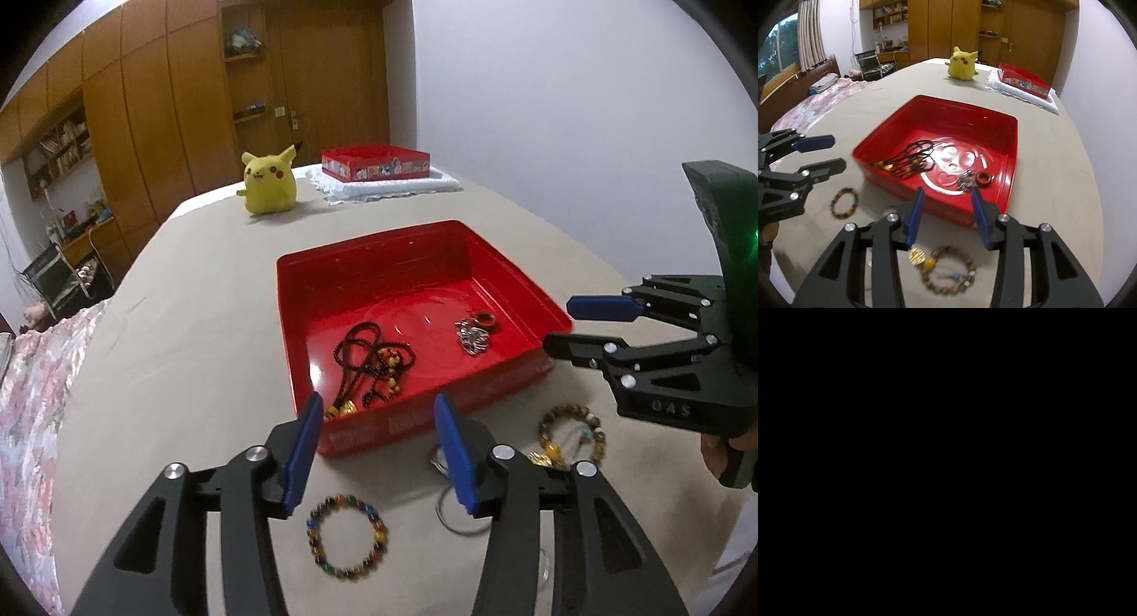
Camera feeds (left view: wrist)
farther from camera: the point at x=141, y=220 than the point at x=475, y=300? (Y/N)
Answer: Y
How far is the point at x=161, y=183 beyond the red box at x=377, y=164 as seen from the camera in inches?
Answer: It's 31.2 inches deeper.
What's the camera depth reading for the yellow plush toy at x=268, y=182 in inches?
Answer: About 21.6 inches.
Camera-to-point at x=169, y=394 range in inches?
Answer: I'd estimate 10.4 inches.
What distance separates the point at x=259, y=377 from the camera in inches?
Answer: The depth is 11.2 inches.
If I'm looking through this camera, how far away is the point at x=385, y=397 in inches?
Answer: I'd say 10.3 inches.
